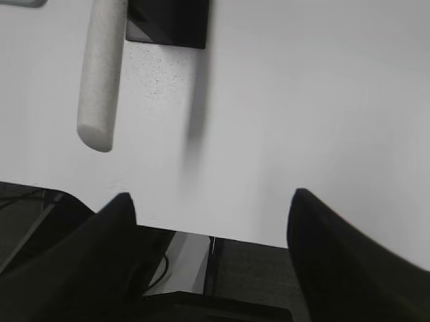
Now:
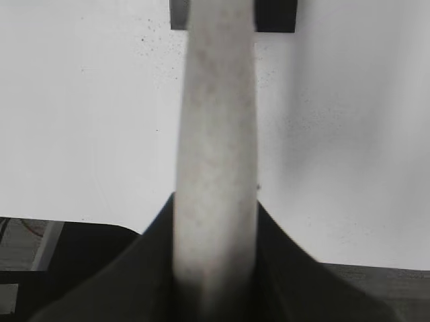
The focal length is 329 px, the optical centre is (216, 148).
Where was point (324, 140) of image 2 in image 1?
[228, 127]
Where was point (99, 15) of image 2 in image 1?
[82, 27]
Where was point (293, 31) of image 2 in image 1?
[204, 48]
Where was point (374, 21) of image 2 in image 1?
[256, 45]
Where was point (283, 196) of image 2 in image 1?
[198, 172]
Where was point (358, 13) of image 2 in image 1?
[246, 40]
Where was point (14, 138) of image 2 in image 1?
[2, 110]
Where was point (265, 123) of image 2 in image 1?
[186, 111]
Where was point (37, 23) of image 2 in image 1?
[40, 30]
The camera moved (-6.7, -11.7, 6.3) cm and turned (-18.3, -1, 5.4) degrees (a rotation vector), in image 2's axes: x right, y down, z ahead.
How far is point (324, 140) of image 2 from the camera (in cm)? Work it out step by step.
Same point in image 1: (228, 127)
Lens distortion: small
Corrected for the turn = (228, 127) rotated by (18.3, 1, -5.4) degrees = (228, 14)
Parallax in y = 14 - 140 = -126 px
Pixels from centre = 14 - 148 = -134 px
Depth = (focal length * move down - pixels from centre * move ahead) / parallax = (329 * (-11.7) - (-134) * 6.3) / (-126) = (-3849.3 - (-844.2)) / (-126) = -3005.1 / (-126) = 23.8 cm
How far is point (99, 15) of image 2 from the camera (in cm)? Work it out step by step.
Same point in image 1: (82, 27)
Lens distortion: small
Corrected for the turn = (82, 27) rotated by (18.3, 1, -5.4) degrees = (46, -95)
Parallax in y = -95 - 15 = -110 px
Pixels from centre = -95 - 148 = -243 px
Depth = (focal length * move down - pixels from centre * move ahead) / parallax = (329 * (-11.7) - (-243) * 6.3) / (-110) = (-3849.3 - (-1530.9)) / (-110) = -2318.4 / (-110) = 21.1 cm
